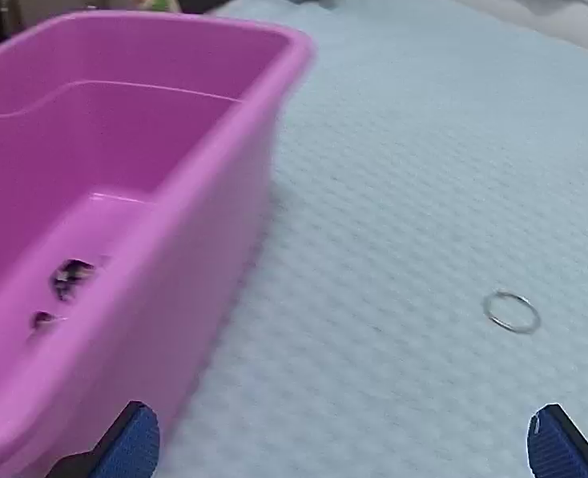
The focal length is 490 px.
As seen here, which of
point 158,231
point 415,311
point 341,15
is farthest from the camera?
point 341,15

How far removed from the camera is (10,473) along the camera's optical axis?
11.3cm

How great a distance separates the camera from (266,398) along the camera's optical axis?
327 mm

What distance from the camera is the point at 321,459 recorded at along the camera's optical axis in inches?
11.62

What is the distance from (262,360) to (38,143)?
10.76 inches

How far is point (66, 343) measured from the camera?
0.440 ft

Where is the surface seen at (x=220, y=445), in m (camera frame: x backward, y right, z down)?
(-0.298, -0.050, 0.133)

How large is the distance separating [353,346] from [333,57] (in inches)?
22.43

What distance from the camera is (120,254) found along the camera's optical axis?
0.163 meters

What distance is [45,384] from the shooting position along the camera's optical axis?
0.123m

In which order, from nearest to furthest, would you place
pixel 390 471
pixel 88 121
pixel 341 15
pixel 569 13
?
pixel 390 471, pixel 88 121, pixel 341 15, pixel 569 13

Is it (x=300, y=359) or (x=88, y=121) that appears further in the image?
(x=88, y=121)

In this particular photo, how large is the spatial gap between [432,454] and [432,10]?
1078 mm

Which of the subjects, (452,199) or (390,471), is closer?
(390,471)

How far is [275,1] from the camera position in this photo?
3.287 ft

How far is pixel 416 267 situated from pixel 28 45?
395 millimetres

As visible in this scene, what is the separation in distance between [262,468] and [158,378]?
0.320 feet

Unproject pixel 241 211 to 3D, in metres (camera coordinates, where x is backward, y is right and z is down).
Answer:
(-0.329, -0.035, -0.018)

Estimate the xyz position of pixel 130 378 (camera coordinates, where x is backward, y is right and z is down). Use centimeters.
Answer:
(-20.3, -7.3, 6.0)

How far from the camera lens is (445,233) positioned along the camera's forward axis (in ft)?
1.535

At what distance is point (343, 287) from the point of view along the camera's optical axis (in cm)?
40.9

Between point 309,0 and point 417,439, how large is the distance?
100.0 centimetres

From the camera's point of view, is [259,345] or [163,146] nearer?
[259,345]
